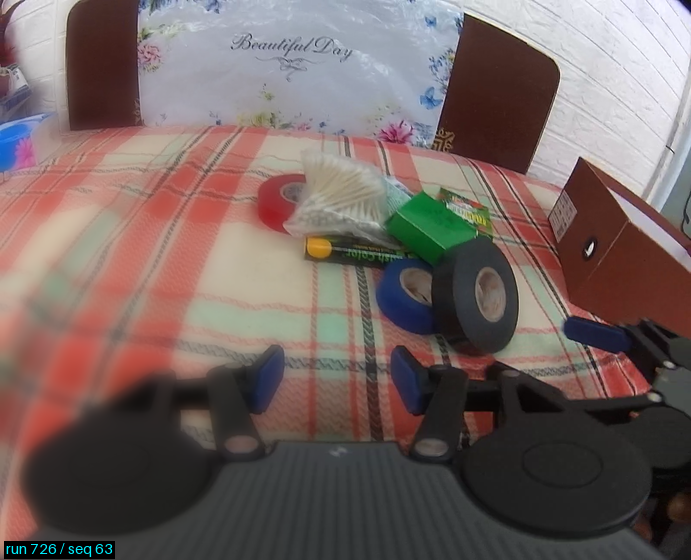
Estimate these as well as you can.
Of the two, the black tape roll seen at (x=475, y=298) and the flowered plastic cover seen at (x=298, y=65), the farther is the flowered plastic cover.
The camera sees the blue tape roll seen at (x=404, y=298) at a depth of 7.7 in.
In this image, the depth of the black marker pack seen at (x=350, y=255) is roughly 8.9 in.
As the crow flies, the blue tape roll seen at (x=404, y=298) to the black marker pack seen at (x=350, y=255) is 2.1 in.
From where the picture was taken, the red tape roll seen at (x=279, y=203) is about 9.9 in away.
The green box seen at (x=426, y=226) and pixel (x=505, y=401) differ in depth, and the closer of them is pixel (x=505, y=401).
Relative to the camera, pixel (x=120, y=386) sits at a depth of 5.2 in.
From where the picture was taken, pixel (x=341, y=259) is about 9.0 in away.
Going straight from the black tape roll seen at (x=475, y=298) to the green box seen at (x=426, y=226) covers 2.6 in.
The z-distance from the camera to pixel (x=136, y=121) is 15.7 in.
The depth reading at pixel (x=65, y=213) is 8.5 in.
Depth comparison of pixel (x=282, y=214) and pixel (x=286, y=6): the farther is pixel (x=286, y=6).
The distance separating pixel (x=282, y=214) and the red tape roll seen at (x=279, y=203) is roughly 0.6 in.
